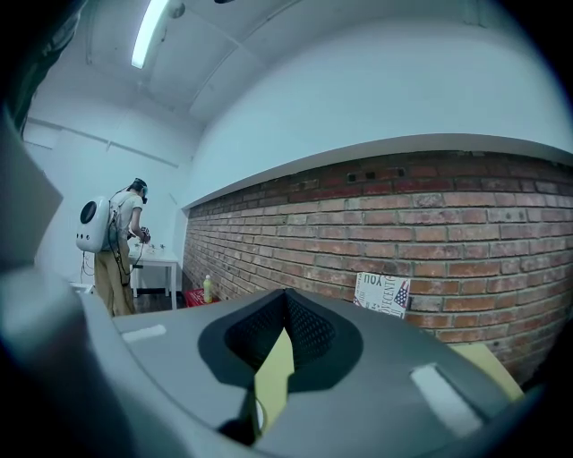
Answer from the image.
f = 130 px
From the viewpoint of this photo, the spot at pixel (x=398, y=250) is 37.1 cm away.
The camera's distance to the spot at pixel (x=248, y=160) comes out to 75.2 cm.
Given the spot at pixel (x=176, y=171) and the spot at pixel (x=372, y=265), the farther one from the lens is the spot at pixel (x=176, y=171).
The distance from the camera to the spot at pixel (x=174, y=148) is 170.6 cm.
The spot at pixel (x=312, y=258) lies at roughly 55.8 cm from the camera.
In camera coordinates, the spot at pixel (x=409, y=249) has a depth of 35.0 cm.
The distance of the spot at pixel (x=248, y=160) from the spot at pixel (x=174, y=148) is about 210.7 cm.
